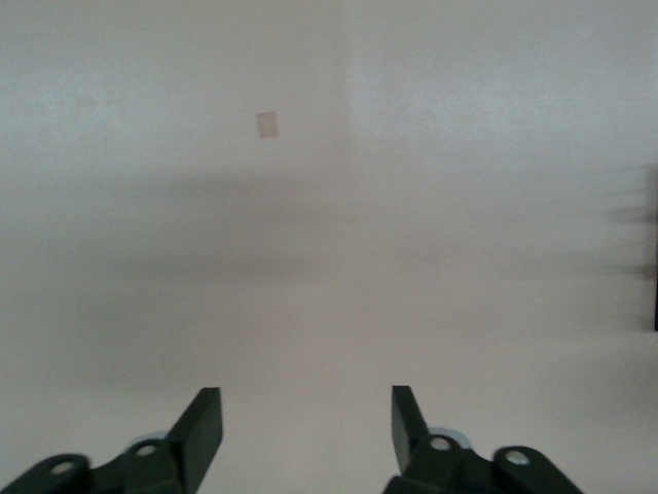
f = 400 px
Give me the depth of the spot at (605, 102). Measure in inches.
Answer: 18.4 in.
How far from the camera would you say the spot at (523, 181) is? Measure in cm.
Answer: 49.7 cm.
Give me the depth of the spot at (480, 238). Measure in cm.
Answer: 51.7 cm.
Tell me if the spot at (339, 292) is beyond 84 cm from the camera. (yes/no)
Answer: No.
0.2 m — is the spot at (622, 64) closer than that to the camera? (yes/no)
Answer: No.
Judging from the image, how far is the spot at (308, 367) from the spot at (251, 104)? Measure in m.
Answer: 0.365 m.
